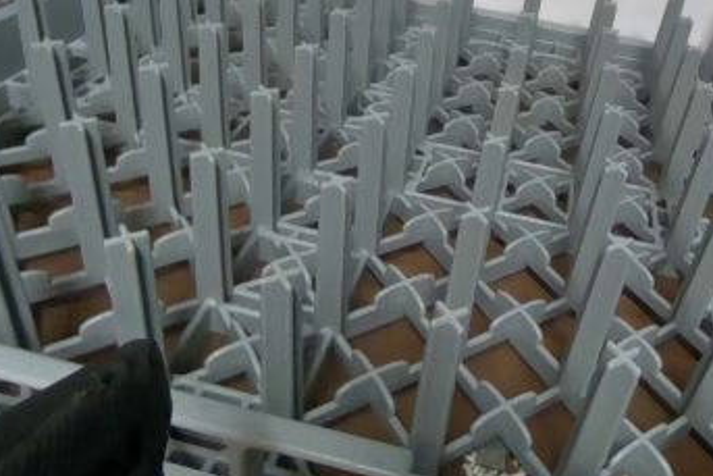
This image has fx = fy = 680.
Lining my fingers up with the grey dish rack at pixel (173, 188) takes a sideways move of 0.147 metres left.
The approach-axis offset between the TCP and the grey dish rack is 0.230 metres.
